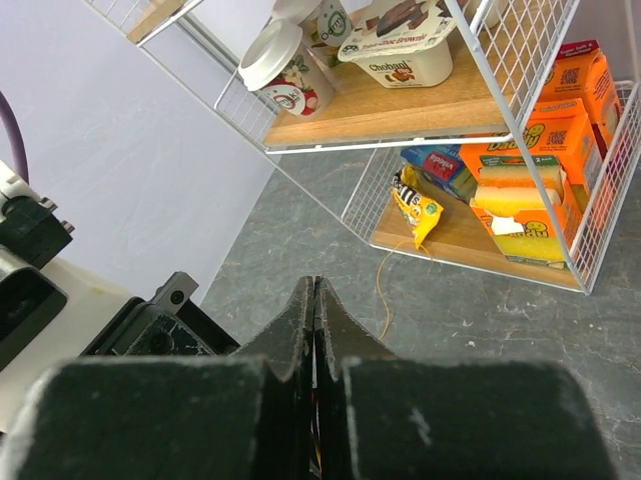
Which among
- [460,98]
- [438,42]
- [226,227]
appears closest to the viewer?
[438,42]

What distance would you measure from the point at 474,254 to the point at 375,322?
16.2cm

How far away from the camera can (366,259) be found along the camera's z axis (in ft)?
2.00

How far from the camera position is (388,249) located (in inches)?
22.90

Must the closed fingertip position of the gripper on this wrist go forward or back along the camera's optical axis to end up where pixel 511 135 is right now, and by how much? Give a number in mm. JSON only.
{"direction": "forward", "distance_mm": 89}

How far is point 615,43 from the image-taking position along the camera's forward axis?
1.227ft

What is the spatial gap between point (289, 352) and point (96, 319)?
10.4 centimetres

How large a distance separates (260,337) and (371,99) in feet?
0.98

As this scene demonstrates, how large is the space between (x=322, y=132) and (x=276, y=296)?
399mm

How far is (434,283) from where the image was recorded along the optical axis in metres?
0.51

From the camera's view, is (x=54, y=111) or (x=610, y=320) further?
(x=54, y=111)

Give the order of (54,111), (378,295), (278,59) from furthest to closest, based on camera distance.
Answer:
1. (54,111)
2. (378,295)
3. (278,59)

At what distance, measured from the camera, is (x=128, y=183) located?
0.81 m

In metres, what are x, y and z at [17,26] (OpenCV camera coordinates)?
(-0.512, -0.364, 0.660)

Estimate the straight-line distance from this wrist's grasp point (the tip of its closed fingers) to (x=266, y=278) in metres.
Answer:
0.62

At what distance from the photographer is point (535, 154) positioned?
33.5 centimetres

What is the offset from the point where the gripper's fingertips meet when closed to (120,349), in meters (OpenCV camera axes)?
(-0.067, 0.020, -0.013)

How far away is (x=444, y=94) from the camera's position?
0.28 meters

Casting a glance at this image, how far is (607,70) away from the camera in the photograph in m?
0.34

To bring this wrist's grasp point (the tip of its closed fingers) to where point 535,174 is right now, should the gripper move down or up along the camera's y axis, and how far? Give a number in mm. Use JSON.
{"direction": "up", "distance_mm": 62}

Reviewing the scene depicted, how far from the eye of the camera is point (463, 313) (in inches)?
18.31

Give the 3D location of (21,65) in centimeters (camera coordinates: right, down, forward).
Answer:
(-51.4, -30.4, 67.1)

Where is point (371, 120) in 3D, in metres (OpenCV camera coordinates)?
(0.044, -0.101, 0.328)

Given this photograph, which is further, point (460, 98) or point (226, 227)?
point (226, 227)

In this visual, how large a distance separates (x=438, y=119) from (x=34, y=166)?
0.74m

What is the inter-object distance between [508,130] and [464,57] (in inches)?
3.20
